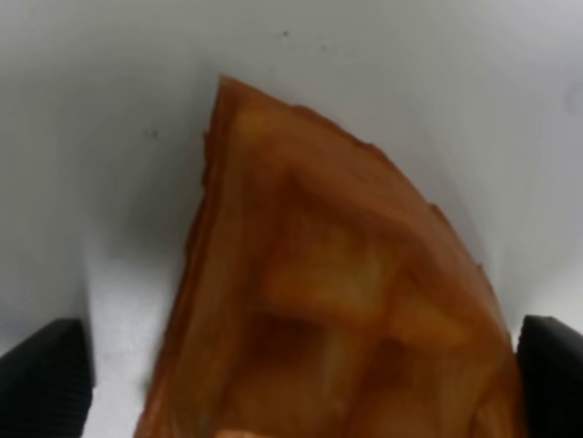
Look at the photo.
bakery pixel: 337,302
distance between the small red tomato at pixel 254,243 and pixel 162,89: no small red tomato visible
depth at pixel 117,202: 0.117 metres
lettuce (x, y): no lettuce visible
